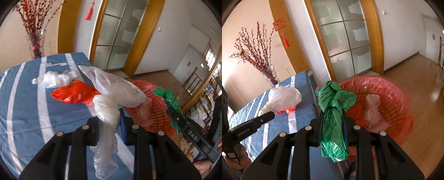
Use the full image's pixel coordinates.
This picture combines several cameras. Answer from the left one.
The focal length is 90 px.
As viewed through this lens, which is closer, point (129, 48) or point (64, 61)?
point (64, 61)

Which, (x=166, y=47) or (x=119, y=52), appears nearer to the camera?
(x=119, y=52)

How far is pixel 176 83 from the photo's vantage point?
2655 millimetres

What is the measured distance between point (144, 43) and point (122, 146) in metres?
1.53

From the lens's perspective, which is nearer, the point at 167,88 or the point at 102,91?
the point at 102,91

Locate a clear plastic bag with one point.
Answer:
(115, 95)

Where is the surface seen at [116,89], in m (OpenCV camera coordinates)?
(0.010, -0.001, 0.131)

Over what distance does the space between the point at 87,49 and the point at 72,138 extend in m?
0.92

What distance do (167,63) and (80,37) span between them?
3033mm

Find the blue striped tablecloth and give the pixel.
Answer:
(25,97)

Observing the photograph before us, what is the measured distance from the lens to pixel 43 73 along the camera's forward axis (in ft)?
0.79

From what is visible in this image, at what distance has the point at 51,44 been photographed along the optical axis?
54.9cm

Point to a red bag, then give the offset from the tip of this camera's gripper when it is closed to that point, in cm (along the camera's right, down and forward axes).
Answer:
(73,94), offset (-8.1, -2.6, 4.7)

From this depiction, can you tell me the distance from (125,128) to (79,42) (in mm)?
870

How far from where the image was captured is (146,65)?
1792 millimetres

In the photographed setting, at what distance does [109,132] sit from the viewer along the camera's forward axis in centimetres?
9.3

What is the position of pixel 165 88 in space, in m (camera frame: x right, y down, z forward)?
(1.484, -0.045, 1.956)

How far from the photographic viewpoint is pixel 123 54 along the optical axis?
5.084 feet

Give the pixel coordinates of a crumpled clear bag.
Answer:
(55,79)

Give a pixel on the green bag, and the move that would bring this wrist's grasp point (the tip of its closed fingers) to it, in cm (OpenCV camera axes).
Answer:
[169,98], offset (13.1, -1.7, 2.4)

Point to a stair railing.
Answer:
(194,80)

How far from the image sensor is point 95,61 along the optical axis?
52.94 inches

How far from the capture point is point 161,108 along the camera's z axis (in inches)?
14.94
